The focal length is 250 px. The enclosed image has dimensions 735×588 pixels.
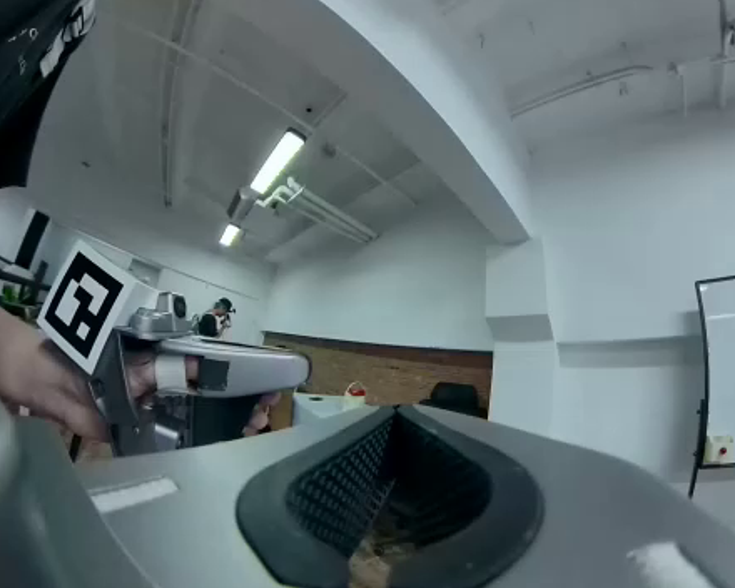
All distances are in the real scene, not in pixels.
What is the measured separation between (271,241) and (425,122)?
436.9 cm

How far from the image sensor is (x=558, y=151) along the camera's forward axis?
1.493m

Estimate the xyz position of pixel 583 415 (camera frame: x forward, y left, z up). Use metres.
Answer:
(1.092, -1.246, -0.733)

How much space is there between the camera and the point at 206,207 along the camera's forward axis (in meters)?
4.277

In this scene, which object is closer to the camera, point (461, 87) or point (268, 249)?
point (461, 87)

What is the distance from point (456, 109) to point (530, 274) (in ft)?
3.301

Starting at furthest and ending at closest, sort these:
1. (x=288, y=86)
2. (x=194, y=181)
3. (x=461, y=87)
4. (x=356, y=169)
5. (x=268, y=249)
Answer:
(x=268, y=249), (x=194, y=181), (x=356, y=169), (x=288, y=86), (x=461, y=87)

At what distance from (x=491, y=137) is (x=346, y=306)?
7.845ft

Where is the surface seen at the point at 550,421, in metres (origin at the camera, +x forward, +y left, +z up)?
(1.114, -1.002, -0.732)

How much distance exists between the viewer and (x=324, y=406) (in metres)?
2.094

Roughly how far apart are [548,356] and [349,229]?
2.477 meters

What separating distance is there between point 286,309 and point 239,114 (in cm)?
324.0

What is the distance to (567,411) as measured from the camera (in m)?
1.175

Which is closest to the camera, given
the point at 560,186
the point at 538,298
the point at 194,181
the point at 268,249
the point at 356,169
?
the point at 538,298

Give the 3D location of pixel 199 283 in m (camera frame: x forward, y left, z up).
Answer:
(4.869, 3.526, 0.207)

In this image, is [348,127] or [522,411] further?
[348,127]

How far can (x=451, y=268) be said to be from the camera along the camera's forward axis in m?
2.062

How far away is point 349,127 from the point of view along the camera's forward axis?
2.020 metres

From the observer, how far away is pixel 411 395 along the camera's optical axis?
7.012ft

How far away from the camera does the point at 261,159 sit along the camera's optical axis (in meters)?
2.839

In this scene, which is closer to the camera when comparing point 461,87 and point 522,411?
point 461,87

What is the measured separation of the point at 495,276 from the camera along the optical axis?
150.2 centimetres

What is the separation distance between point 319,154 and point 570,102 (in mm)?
2301
